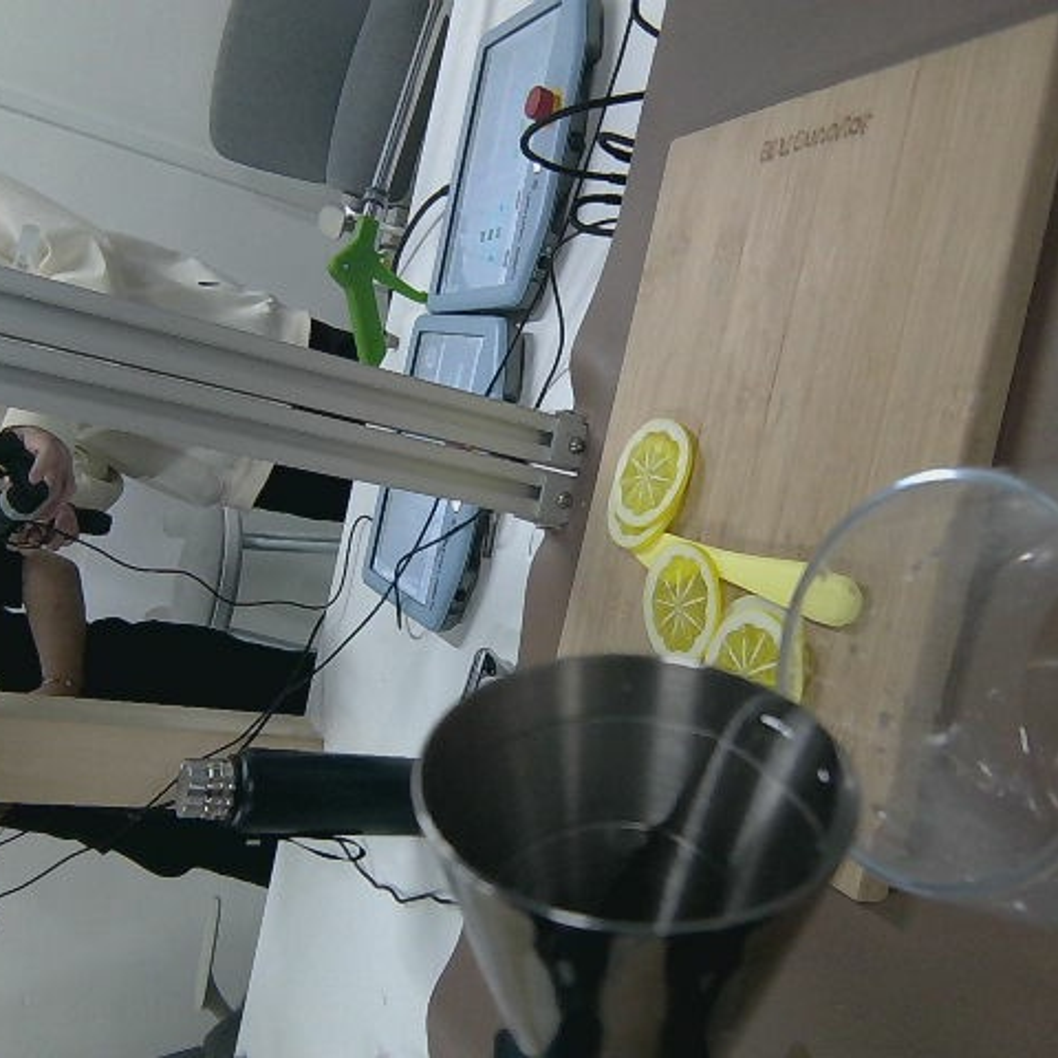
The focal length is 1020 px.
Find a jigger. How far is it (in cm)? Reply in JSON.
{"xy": [638, 821], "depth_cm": 20.5}
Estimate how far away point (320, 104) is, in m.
2.108
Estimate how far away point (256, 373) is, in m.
0.522
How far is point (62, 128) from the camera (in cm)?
220.1
